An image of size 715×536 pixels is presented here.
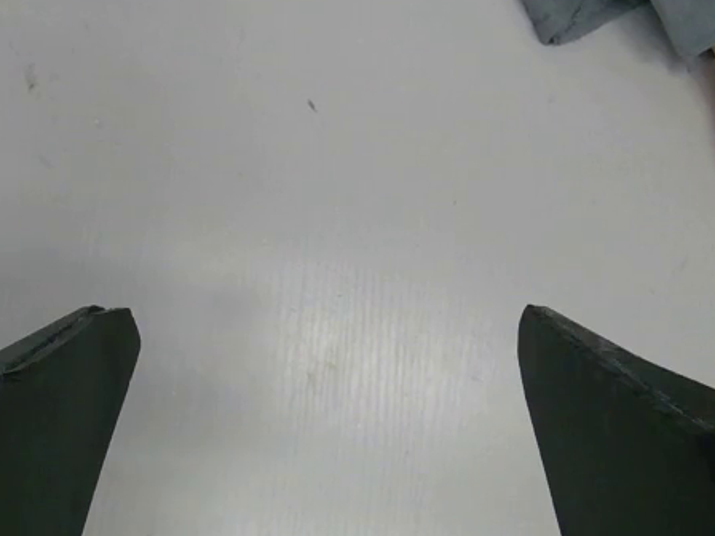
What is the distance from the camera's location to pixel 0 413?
0.095 meters

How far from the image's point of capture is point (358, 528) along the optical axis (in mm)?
343

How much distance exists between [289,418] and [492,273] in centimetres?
12.9

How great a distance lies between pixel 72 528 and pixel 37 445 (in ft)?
0.087

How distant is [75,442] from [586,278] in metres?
0.313

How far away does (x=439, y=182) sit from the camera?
0.363 metres

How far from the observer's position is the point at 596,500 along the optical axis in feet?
0.365

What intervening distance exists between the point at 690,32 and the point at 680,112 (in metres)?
0.052

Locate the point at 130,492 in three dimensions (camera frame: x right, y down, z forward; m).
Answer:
(-0.104, 0.102, 0.315)

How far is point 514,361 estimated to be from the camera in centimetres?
36.9

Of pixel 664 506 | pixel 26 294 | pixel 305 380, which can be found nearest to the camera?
pixel 664 506

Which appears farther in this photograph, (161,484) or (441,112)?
(441,112)

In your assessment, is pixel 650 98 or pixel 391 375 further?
pixel 650 98

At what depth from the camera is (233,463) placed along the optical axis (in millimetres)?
328

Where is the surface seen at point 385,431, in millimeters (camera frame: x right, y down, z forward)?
(13, 81, 349)

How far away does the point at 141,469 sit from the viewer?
0.317m

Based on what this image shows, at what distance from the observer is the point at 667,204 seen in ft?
1.309

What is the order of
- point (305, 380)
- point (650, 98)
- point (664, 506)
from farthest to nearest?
1. point (650, 98)
2. point (305, 380)
3. point (664, 506)

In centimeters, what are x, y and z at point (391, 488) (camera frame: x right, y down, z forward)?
(1.6, 10.9, 34.8)

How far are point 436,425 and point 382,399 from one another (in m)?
0.032

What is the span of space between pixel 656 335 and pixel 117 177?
11.77 inches

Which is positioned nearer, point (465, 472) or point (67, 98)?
point (67, 98)

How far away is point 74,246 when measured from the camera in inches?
12.37
